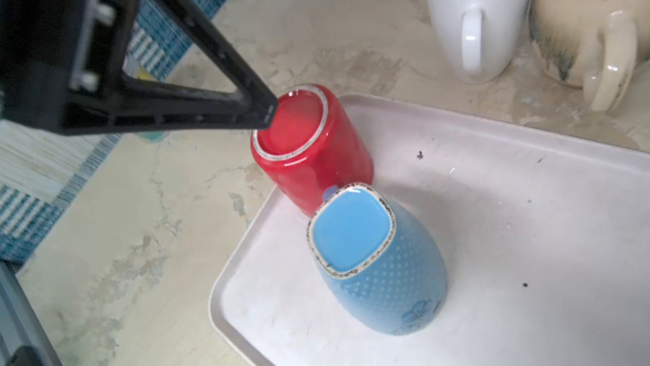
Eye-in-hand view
The width of the blue mug at (374, 249) is 6.9 cm.
The photo places the red mug at (311, 152) at a depth of 25.1 cm.
The z-distance from the camera to the blue mug at (374, 249) is 18.6 cm.
End to end, the blue mug at (374, 249) spans about 11.1 cm.
